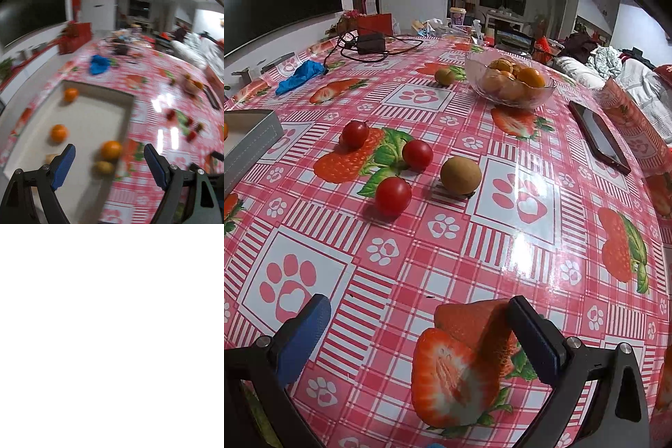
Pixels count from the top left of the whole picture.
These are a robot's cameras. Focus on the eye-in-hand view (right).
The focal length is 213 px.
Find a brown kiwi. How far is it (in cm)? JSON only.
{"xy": [460, 174], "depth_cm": 12.7}
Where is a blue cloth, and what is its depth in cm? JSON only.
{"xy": [301, 76], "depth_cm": 26.4}
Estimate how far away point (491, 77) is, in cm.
18.1
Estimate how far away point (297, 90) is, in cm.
25.4
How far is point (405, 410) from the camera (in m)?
0.083
